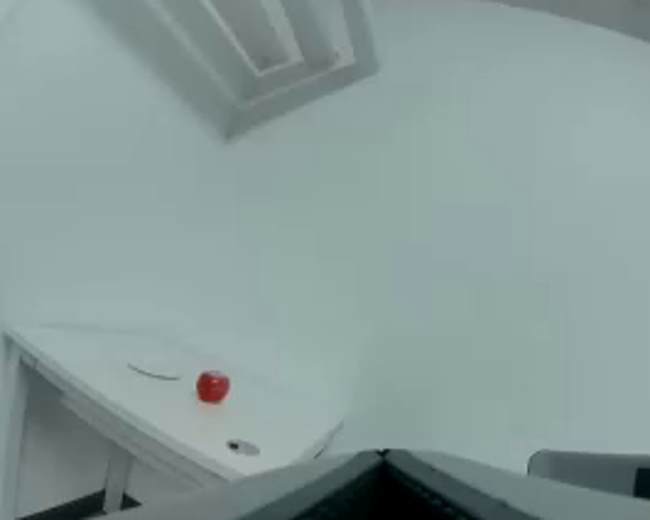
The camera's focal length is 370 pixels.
> Given the spot at x=560, y=273 and the spot at x=172, y=246, return the one farther from the camera.
The spot at x=172, y=246
> Given the spot at x=607, y=317 and the spot at x=445, y=131, return the one farther from the camera.
The spot at x=445, y=131
> Give me the range from the camera to the spot at x=513, y=315.
103.8 cm
> Distance of the spot at x=513, y=315 relative to the spot at x=545, y=383?
23.7 cm
> How far is the spot at x=445, y=131 away from the spot at x=484, y=315?
67.7 cm
> The spot at x=545, y=383 is less than 60 cm from camera, true? (Y/N)
N
> If I'm looking through this camera, how far away is the spot at x=484, y=315?
106.7 cm
